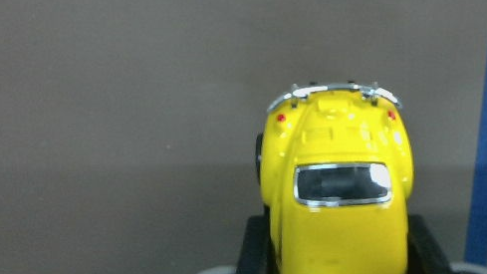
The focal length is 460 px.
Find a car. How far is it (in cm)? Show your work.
Pixel: (335, 167)
Opposite edges: (262, 198), (406, 198)
Size in pixels = 406 - 262 = 144 px
Actual size ≈ 4.2 cm
Distance = focal length × actual size / size in pixels = 460 × 4.2 / 144 = 13.4 cm
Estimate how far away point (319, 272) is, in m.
0.124
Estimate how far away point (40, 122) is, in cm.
16.6
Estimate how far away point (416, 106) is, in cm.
17.3
